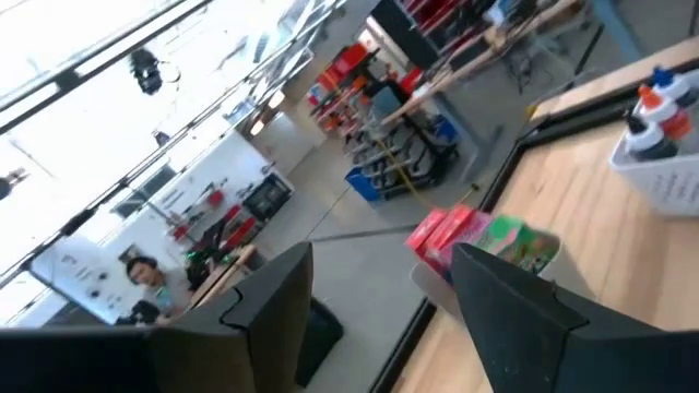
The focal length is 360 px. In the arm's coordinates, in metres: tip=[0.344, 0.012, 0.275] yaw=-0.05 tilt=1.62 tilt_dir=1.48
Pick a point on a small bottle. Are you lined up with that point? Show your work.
Small bottle: at (649, 146)
Going straight down, the gripper lands: below the picture
Gap right in the picture ≈ 0.227 m
Gap up in the picture ≈ 0.259 m
Picture right, in the arm's axes = (cos(yaw), sin(yaw)) = (cos(-0.05), sin(-0.05)) = (0.999, -0.050)
Picture up, in the arm's axes = (-sin(yaw), cos(yaw)) = (0.050, 0.999)
Move = gap right · picture right + gap up · picture up = 0.227 · (0.999, -0.050) + 0.259 · (0.050, 0.999) = (0.240, 0.247) m
Target = tip + move = (0.344, 0.012) + (0.240, 0.247) = (0.584, 0.259) m
Distance to move = √(0.240² + 0.247²) = 0.344 m
Lined up (within 0.02 m)? 0.344 ≥ 0.02, so no
